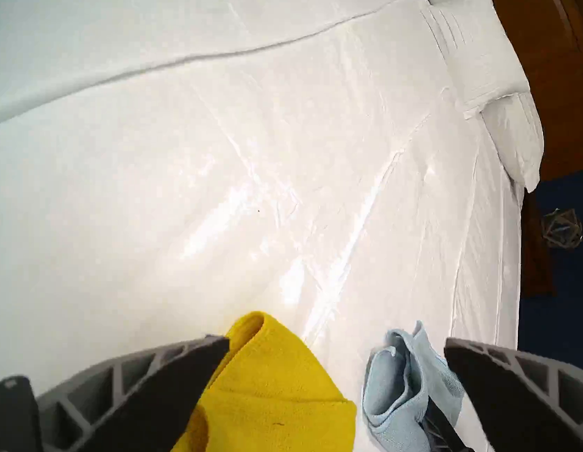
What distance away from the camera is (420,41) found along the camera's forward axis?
81.2 centimetres

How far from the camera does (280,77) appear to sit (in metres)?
0.330

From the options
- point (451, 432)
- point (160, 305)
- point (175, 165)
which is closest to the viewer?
point (160, 305)

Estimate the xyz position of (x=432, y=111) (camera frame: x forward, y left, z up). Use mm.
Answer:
(726, -312, 260)

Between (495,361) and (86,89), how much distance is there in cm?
21.7

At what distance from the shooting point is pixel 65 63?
17.1 centimetres

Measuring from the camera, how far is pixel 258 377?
0.189m

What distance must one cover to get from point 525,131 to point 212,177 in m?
1.290

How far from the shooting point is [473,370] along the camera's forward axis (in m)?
0.085

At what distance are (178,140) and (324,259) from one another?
0.148 metres

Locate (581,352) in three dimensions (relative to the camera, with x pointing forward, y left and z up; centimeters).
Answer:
(127.2, -134.6, -58.2)

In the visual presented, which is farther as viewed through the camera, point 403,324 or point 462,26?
point 462,26

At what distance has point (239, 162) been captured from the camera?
24.6 cm

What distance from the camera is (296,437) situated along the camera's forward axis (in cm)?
18.3

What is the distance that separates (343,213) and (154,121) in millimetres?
200

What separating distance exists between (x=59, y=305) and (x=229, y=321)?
89mm

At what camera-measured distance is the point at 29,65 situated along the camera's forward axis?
0.514 feet

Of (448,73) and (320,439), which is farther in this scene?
(448,73)

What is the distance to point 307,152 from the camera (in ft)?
1.063

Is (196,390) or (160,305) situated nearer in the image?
(196,390)

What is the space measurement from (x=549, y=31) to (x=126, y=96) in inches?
74.63

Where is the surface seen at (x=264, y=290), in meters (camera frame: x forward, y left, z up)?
(0.227, 0.019, -0.043)

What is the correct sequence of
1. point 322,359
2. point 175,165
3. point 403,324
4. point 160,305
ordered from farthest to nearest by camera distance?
1. point 403,324
2. point 322,359
3. point 175,165
4. point 160,305
